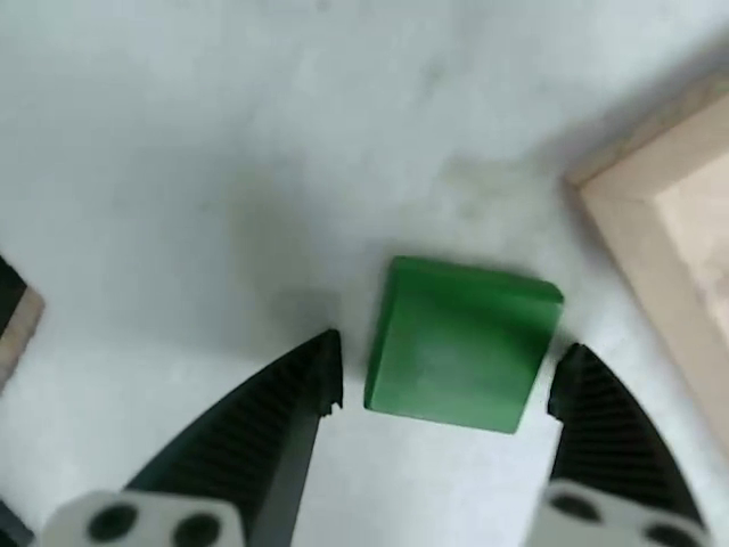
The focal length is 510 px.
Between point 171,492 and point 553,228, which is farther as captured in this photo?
point 553,228

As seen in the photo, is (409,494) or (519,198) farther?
(409,494)

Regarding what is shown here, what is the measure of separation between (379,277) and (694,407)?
0.265 ft

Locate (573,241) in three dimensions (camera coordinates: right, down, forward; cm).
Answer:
(3.9, -0.7, 10.2)

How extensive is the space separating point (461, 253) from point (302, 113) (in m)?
0.041

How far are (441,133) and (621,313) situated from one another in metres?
0.055

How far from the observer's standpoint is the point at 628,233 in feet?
0.329

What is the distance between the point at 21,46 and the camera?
3.43 inches

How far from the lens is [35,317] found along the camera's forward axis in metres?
0.111

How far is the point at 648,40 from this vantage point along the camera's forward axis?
3.36 inches

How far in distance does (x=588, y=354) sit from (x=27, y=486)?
14.3 centimetres

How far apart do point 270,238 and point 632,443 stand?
75 mm

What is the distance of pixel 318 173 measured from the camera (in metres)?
0.096

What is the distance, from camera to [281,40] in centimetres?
8.6

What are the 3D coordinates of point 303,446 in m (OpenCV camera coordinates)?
(-0.014, 0.034, 0.100)

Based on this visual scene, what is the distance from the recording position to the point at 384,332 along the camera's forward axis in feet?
0.341

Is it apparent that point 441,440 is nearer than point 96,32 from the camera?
No

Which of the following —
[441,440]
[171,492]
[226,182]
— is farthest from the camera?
[441,440]

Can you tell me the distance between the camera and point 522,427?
12.4cm

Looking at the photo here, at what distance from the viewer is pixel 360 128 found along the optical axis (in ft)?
0.303

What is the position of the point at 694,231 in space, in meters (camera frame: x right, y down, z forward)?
(0.062, -0.008, 0.100)

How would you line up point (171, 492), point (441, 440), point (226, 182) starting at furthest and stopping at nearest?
point (441, 440)
point (226, 182)
point (171, 492)

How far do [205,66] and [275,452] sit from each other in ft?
0.218
